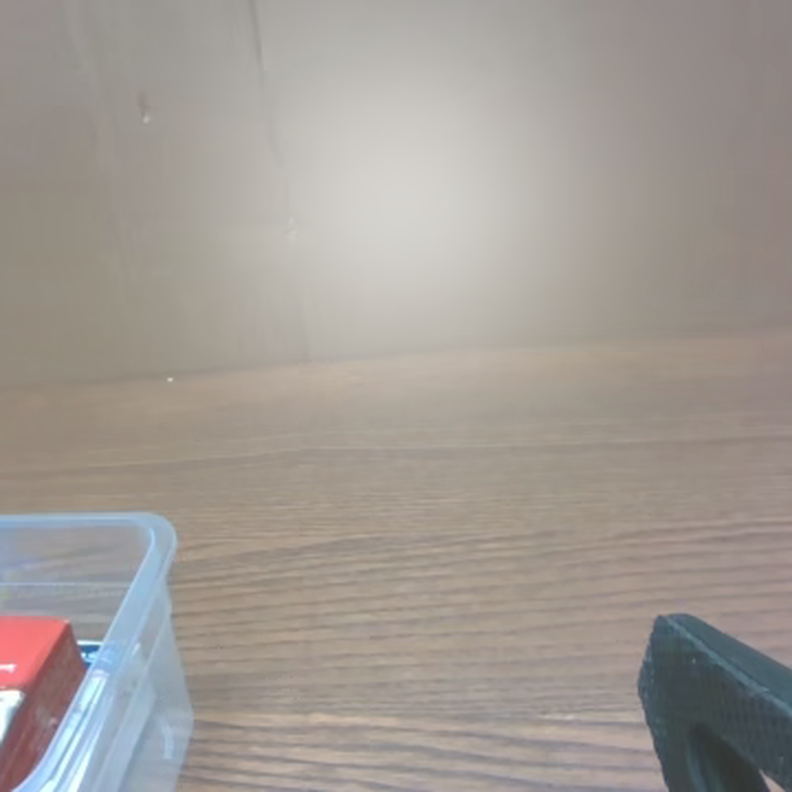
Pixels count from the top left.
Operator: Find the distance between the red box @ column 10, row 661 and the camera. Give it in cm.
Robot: 24.9
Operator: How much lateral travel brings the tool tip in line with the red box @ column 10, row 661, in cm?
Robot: left: 10.0
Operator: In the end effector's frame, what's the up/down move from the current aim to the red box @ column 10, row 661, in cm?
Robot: down: 11.8
